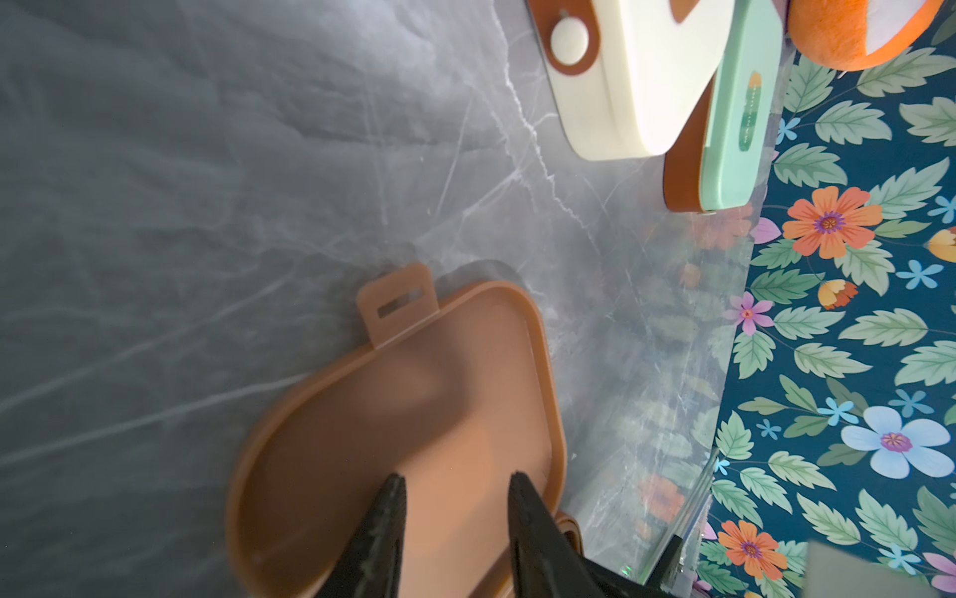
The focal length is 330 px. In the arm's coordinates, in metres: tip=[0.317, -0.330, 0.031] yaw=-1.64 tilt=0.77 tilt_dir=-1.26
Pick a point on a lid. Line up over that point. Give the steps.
Lid: pixel (436, 405)
Going straight down, the gripper lands at: (432, 465)
Gap right in the image ≈ 0.002 m
Gap up in the image ≈ 0.019 m
Image right, in the arm's axes = (cos(yaw), sin(yaw)) = (cos(-1.64), sin(-1.64)) = (-0.069, -0.998)
Image up, in the arm's axes = (-sin(yaw), cos(yaw)) = (0.998, -0.069)
Move = gap right × image right + gap up × image up = 0.002 × (-0.069, -0.998) + 0.019 × (0.998, -0.069) = (0.019, -0.003) m
Target = tip + move = (0.317, -0.330) + (0.019, -0.003) = (0.336, -0.333) m
Distance to move = √(0.019² + (-0.003)²) = 0.019 m
Already lined up (within 0.02 m)? 0.019 < 0.02, so yes
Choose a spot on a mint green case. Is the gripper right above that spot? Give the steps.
Mint green case: pixel (745, 79)
Going straight down, the gripper lands at: (432, 465)
Gap right in the image ≈ 0.189 m
Gap up in the image ≈ 0.139 m
Image right, in the arm's axes = (cos(yaw), sin(yaw)) = (cos(-1.64), sin(-1.64)) = (-0.069, -0.998)
Image up, in the arm's axes = (-sin(yaw), cos(yaw)) = (0.998, -0.069)
Move = gap right × image right + gap up × image up = 0.189 × (-0.069, -0.998) + 0.139 × (0.998, -0.069) = (0.126, -0.198) m
Target = tip + move = (0.317, -0.330) + (0.126, -0.198) = (0.443, -0.528) m
Distance to move = √(0.126² + (-0.198)²) = 0.235 m
Lined up (within 0.02 m)? 0.235 ≥ 0.02, so no
